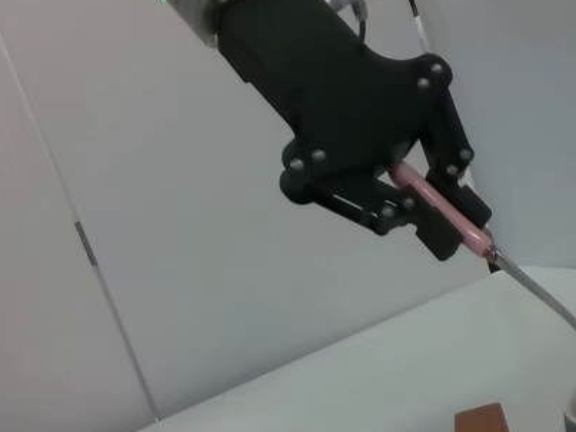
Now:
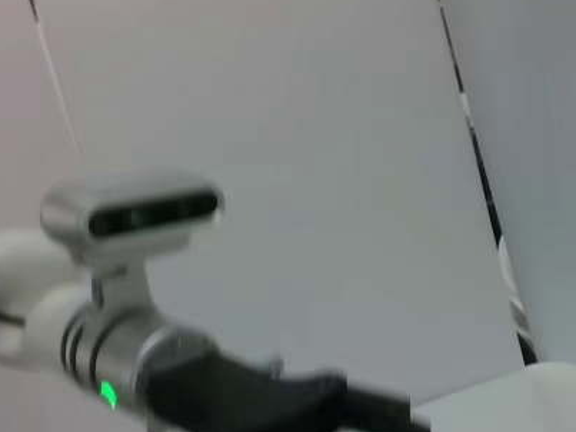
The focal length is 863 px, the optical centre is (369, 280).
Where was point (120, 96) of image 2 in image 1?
[57, 23]
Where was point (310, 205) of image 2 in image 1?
[264, 125]
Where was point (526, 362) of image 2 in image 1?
[491, 270]
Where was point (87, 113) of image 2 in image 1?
[24, 43]
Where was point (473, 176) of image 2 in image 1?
hidden
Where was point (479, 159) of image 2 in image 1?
hidden
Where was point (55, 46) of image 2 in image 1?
out of view
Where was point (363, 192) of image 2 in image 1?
hidden
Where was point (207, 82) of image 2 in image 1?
[146, 3]
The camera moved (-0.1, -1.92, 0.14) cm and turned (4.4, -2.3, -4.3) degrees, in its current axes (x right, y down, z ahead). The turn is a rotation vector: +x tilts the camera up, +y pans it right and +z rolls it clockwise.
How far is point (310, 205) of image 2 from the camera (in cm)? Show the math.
Same point in image 1: (264, 125)
Lens distortion: small
Without the rotation = (264, 125) rotated by (-4.4, 2.3, 4.3) degrees = (309, 187)
Disparity in y = 187 − 205 = -18 px
Pixels from centre = 187 − 280 = -93 px
Depth = (focal length × move down − pixels from centre × move ahead) / disparity = (863 × (-1.92) − (-93) × 0.14) / (-18) = (-1656.96 − (-13.02)) / (-18) = -1643.94 / (-18) = 91.3 cm
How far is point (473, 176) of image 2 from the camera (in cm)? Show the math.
Same point in image 1: hidden, so can't triangulate
Estimated depth ≈ 98.6 cm
